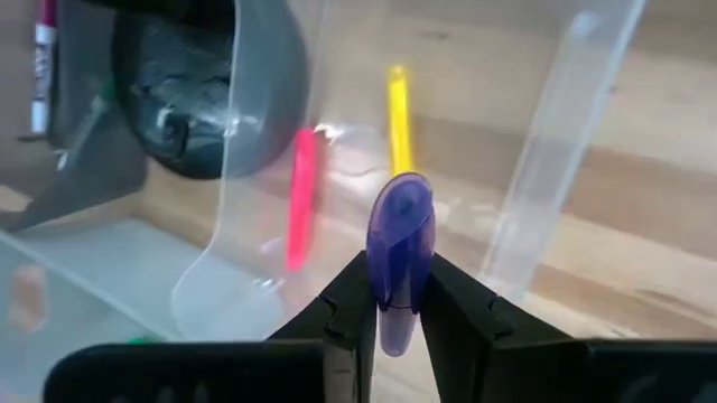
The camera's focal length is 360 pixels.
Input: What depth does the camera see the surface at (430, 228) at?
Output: 82 millimetres
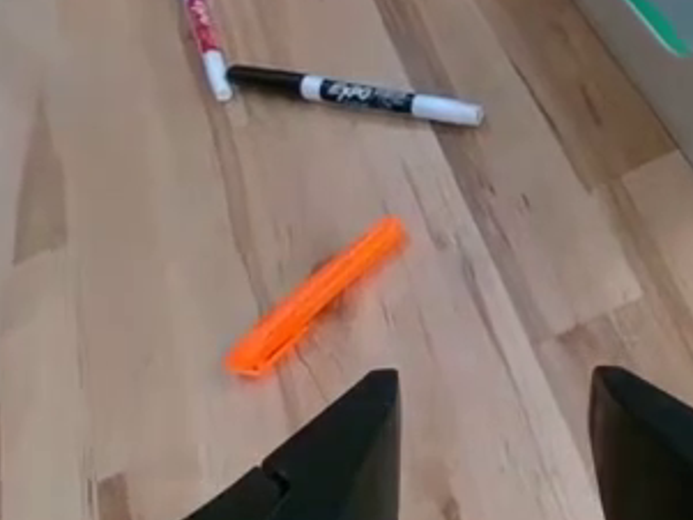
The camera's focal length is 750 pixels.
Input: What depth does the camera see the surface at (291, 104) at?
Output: 365 millimetres
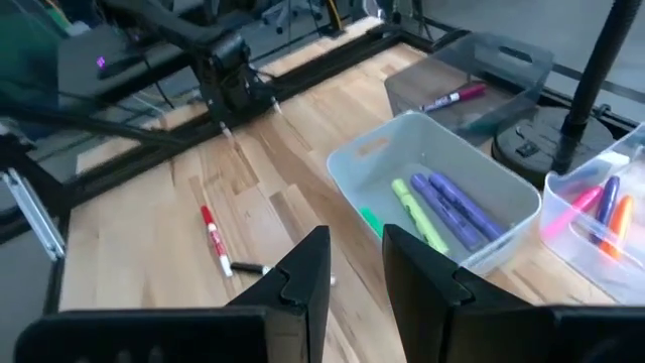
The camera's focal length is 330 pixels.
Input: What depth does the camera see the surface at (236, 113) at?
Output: 628 millimetres
